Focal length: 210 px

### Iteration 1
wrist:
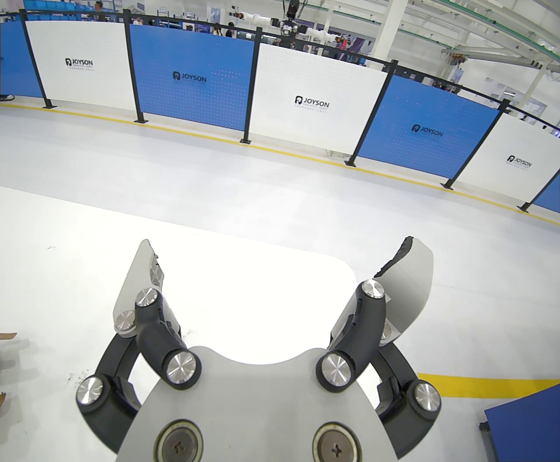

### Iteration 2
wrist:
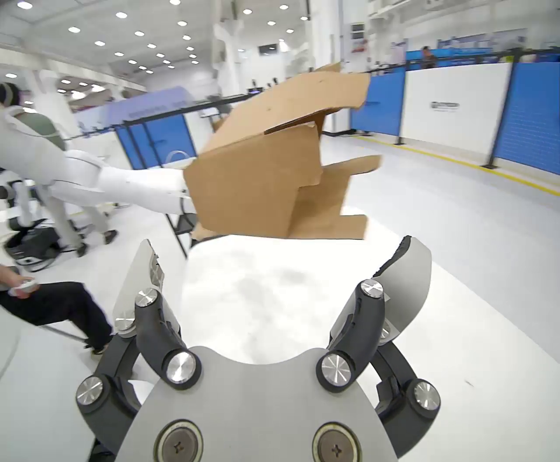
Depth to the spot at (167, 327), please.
8 cm
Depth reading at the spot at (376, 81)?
353 cm
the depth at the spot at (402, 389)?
7 cm
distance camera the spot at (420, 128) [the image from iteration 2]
294 cm
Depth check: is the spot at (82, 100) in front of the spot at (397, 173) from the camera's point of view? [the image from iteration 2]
No
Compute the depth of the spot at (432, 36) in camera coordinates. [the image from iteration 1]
354 cm
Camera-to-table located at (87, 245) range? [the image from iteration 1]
40 cm
